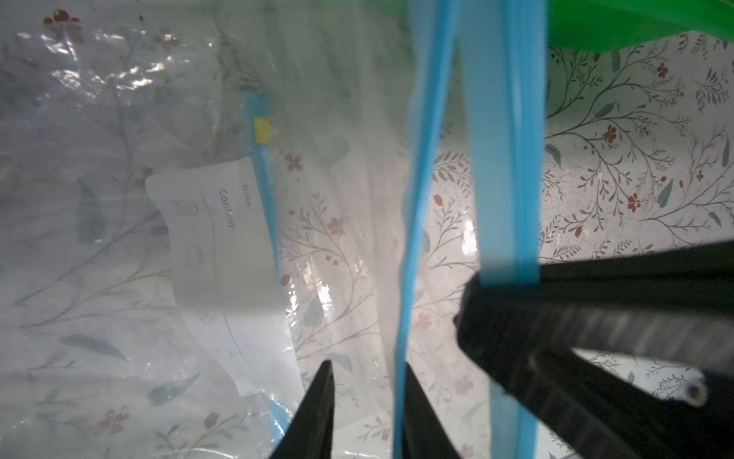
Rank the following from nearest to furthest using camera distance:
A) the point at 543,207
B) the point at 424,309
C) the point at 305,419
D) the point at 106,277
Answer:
the point at 305,419 → the point at 106,277 → the point at 424,309 → the point at 543,207

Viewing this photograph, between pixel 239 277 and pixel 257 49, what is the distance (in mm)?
136

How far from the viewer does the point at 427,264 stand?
208mm

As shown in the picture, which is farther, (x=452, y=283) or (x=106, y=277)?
(x=452, y=283)

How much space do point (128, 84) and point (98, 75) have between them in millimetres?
13

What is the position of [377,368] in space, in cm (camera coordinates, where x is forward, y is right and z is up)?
(20.5, 0.8, -10.4)

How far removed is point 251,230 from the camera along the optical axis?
17.0 cm

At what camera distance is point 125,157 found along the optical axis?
0.148 meters

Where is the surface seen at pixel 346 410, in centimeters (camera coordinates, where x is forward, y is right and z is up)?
(20.2, -1.6, -13.3)

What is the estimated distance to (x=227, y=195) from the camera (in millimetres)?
164

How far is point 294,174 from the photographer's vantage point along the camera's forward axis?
0.570 feet

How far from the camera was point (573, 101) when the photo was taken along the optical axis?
23.3 cm

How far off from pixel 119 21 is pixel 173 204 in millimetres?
96

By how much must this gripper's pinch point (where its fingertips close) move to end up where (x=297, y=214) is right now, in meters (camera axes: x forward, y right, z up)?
(0.082, -0.048, 0.059)

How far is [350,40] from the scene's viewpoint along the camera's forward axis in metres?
0.175

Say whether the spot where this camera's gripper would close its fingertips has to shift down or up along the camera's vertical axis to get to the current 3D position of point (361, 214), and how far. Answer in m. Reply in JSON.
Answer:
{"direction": "up", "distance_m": 0.060}

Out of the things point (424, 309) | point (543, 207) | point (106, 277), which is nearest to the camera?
point (106, 277)

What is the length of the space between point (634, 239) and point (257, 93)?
38.2 cm

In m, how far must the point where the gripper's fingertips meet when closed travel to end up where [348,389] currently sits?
0.125

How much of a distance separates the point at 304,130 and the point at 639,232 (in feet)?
1.162

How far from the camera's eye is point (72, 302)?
0.147 m

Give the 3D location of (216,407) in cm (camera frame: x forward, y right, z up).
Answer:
(17.4, -10.2, -11.4)

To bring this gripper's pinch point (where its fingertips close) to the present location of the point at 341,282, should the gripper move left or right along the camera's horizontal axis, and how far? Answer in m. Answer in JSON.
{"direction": "left", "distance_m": 0.019}

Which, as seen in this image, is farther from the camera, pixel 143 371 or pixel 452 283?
pixel 452 283

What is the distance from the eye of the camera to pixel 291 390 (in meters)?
0.188

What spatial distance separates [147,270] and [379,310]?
15.4 centimetres

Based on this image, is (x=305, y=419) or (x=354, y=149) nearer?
(x=305, y=419)
